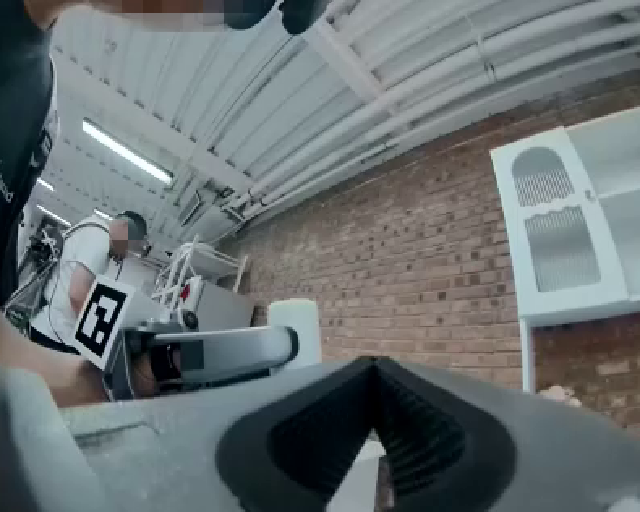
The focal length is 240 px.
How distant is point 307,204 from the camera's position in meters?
2.527

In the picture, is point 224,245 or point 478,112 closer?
point 478,112

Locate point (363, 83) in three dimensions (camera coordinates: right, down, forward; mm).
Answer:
(259, -1197, 1442)

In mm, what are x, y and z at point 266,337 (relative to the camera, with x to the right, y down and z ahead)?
(-38, 57, 172)

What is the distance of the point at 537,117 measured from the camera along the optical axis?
3.056 feet

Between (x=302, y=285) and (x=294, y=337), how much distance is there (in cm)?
185.0

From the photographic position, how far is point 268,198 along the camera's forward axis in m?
2.677

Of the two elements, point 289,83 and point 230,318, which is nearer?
point 289,83

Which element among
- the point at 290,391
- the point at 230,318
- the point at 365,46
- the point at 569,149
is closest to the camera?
the point at 290,391

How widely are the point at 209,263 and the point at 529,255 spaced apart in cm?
325.2

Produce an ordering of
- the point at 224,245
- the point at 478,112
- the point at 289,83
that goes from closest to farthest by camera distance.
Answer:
the point at 478,112, the point at 289,83, the point at 224,245

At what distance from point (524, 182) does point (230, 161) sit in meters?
3.063

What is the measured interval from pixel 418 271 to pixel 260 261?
6.495 feet

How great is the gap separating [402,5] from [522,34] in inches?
31.21

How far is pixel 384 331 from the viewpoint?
1272 millimetres

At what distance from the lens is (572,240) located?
0.476 metres

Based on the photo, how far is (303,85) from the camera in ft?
5.867

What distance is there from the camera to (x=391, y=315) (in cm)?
128.0

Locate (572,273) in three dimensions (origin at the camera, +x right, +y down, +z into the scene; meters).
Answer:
(0.685, 0.068, 0.457)

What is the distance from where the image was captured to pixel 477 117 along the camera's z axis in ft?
4.129

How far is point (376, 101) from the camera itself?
137.1cm

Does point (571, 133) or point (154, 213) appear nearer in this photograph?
point (571, 133)

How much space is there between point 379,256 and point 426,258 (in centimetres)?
33.5
